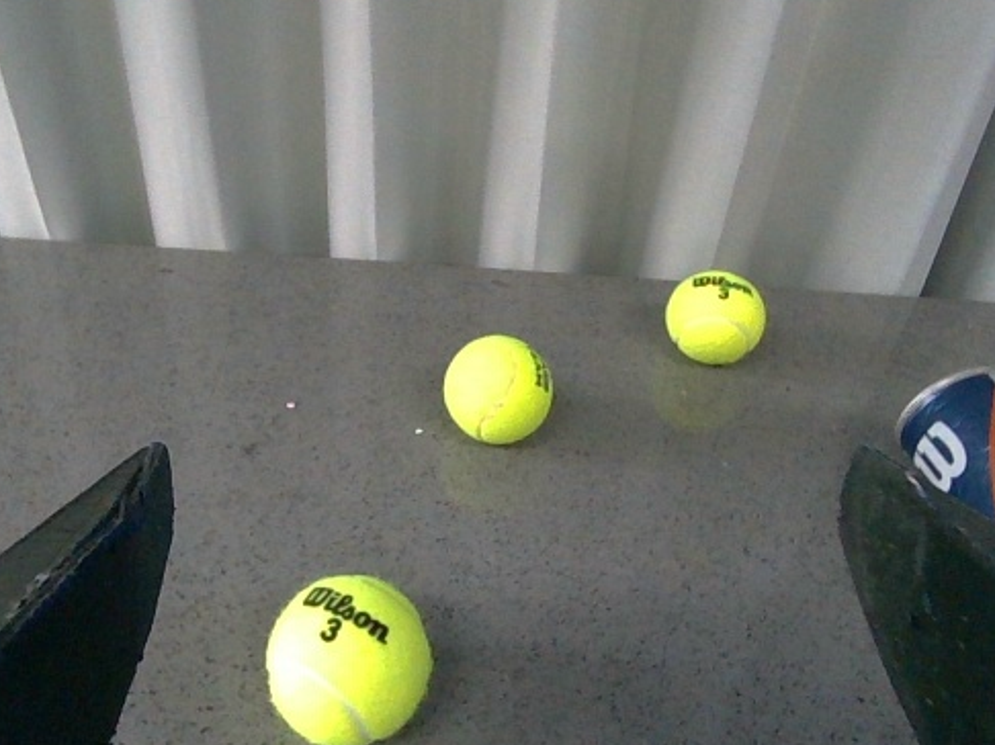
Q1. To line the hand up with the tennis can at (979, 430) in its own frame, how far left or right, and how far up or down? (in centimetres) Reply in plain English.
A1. To center the tennis can at (979, 430) on the tool axis, the gripper moves 26.4cm right and 18.2cm down.

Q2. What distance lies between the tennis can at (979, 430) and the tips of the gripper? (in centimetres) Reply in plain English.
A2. The straight-line distance between the gripper tips and the tennis can at (979, 430) is 39.9cm.

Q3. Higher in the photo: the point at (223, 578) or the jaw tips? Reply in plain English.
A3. In the photo, the jaw tips appear higher than the point at (223, 578).

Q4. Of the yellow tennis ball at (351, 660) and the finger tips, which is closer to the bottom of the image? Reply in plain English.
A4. The yellow tennis ball at (351, 660) is closer to the bottom edge than the finger tips.

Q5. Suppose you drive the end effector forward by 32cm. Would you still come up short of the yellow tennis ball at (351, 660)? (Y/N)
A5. N

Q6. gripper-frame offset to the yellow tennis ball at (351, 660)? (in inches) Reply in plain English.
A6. Using the gripper's own axes, the move from the fingertips to the yellow tennis ball at (351, 660) is 1.5in left, 8.4in down and 5.2in forward.

